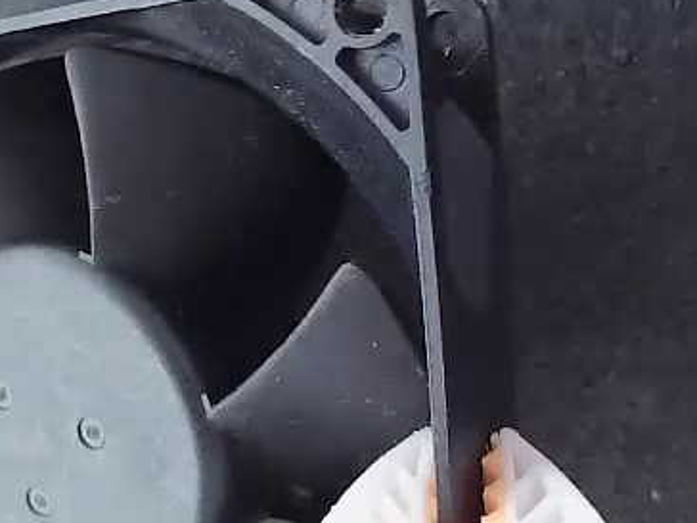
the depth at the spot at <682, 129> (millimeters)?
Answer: 145 millimeters
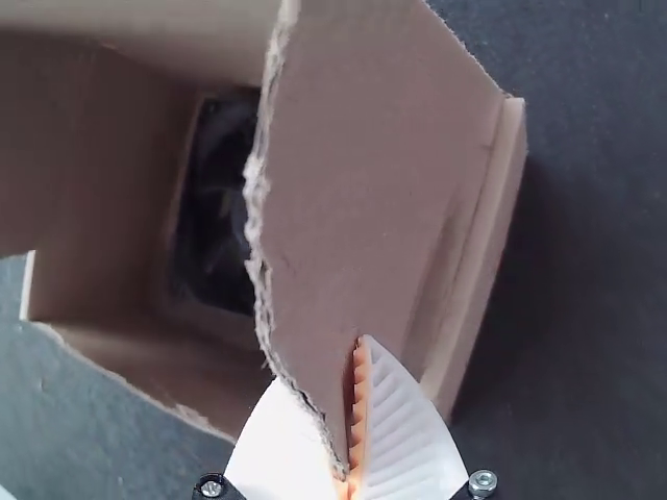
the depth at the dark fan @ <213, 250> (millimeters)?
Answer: 269 millimeters
